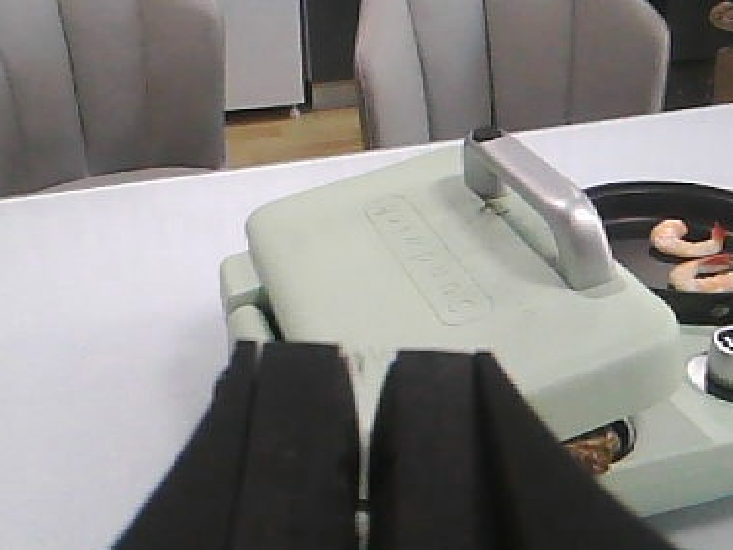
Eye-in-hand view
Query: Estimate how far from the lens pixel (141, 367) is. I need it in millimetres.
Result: Roughly 625 millimetres.
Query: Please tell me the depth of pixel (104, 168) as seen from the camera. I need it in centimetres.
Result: Roughly 177 centimetres.
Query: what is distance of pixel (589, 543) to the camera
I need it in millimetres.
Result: Roughly 77 millimetres.
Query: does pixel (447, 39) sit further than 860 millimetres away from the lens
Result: Yes.
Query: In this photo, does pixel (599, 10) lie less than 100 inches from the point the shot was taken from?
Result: Yes.
